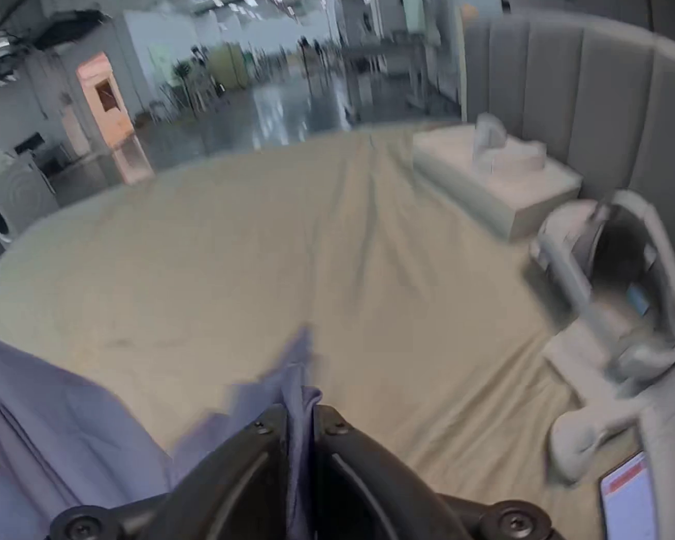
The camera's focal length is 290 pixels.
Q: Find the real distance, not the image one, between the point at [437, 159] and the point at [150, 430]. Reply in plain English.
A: About 0.617 m.
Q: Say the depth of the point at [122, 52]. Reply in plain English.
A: Maybe 3.934 m.
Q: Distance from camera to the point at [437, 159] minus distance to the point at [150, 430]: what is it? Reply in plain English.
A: About 0.281 m further away.
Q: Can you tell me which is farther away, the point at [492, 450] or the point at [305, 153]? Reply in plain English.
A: The point at [305, 153] is further away.
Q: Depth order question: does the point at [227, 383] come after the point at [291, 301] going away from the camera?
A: no
